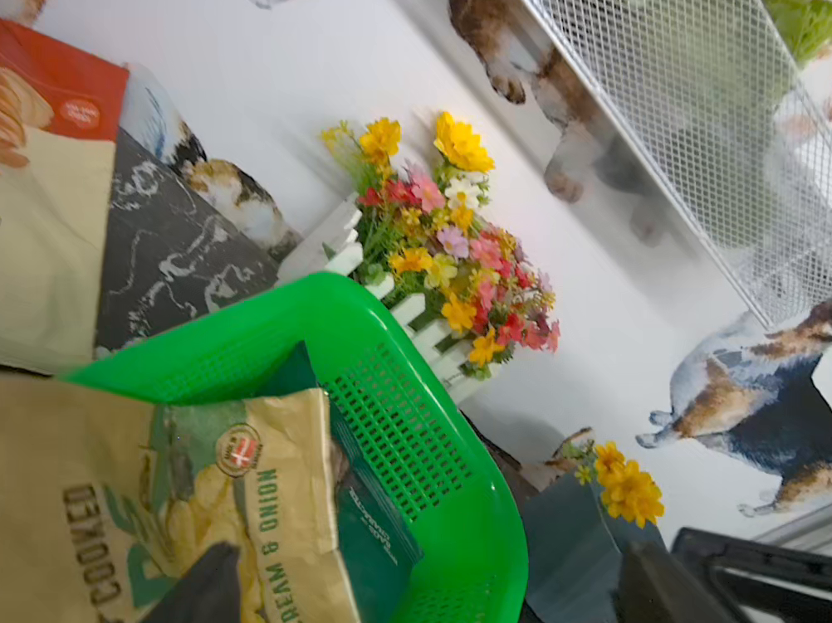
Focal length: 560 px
**Question:** Suppose the yellow chips bag at column 22, row 547 and a cup placed at the exact middle of the image trade positions. Which way does the yellow chips bag at column 22, row 547 travel, left or right?
**Answer:** Right

**Question:** If the photo were rotated a quarter turn counterclockwise, would the yellow chips bag at column 22, row 547 end up nearer the bottom or top?
**Answer:** Bottom

